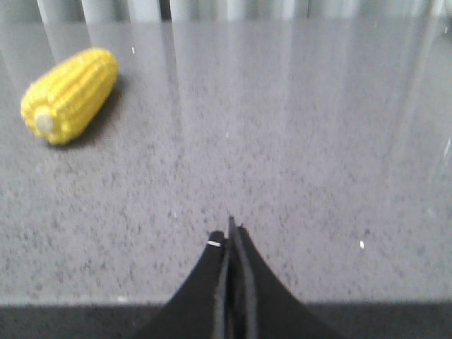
**Question:** Are the gripper fingertips closer than 5.6 inches to the corn seen at (61, 102)? Answer yes or no.
**Answer:** no

